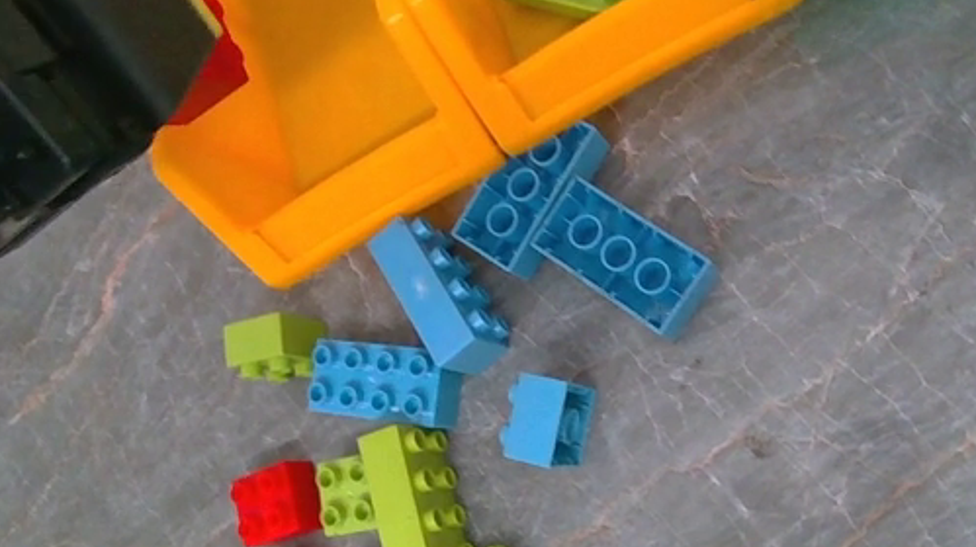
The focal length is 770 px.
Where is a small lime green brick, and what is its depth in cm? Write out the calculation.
Position in the image: (270, 348)
Endpoints: (225, 347), (313, 347)
Size in pixels = 313 − 225 = 88 px
Actual size ≈ 3.8 cm
Depth = focal length × actual size / size in pixels = 770 × 3.8 / 88 = 33.2 cm
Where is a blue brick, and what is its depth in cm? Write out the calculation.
Position in the image: (448, 309)
Endpoints: (391, 223), (487, 367)
Size in pixels = √((487 − 391)² + (367 − 223)²) = 173 px
Actual size ≈ 7.0 cm
Depth = focal length × actual size / size in pixels = 770 × 7.0 / 173 = 31.2 cm
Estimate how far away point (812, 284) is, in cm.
27.7
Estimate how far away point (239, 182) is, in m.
0.32
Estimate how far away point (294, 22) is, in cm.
37.4
